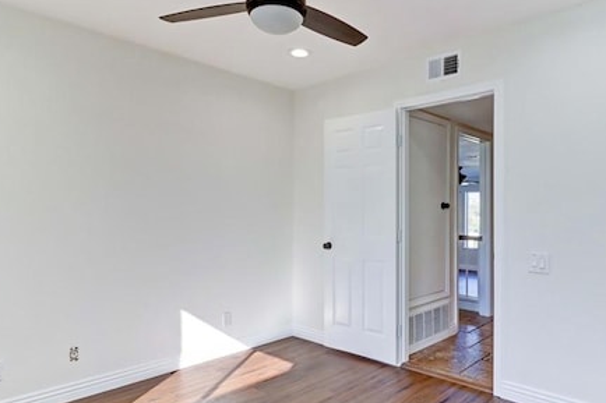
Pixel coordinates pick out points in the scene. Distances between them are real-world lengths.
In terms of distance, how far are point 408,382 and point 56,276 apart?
8.28ft

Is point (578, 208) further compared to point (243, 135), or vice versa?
point (243, 135)

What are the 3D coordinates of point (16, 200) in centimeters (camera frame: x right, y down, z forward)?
(-174, 0, 291)

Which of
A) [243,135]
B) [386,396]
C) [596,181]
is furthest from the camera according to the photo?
[243,135]

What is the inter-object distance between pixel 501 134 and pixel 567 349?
143 centimetres

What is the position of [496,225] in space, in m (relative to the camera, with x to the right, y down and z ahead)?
(1.31, 0.16, 2.77)

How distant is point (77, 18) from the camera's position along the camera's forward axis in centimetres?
306

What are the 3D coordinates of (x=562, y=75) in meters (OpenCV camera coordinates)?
(1.60, -0.78, 2.53)

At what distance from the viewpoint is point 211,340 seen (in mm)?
3784

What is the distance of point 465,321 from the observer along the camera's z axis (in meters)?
4.70

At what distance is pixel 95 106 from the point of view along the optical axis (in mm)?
3246

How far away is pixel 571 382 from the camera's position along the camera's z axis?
7.89ft

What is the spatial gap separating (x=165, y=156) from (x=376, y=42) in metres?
1.84

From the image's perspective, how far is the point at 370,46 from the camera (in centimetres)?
326

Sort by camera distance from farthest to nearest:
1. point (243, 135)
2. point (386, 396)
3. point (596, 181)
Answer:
1. point (243, 135)
2. point (386, 396)
3. point (596, 181)

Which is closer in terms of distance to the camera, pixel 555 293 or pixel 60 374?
pixel 555 293

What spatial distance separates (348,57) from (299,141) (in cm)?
112

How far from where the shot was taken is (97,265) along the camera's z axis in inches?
126

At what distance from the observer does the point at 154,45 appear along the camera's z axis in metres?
3.43

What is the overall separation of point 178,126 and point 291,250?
63.1 inches

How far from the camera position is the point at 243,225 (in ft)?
13.2

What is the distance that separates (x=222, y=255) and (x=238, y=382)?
111 cm
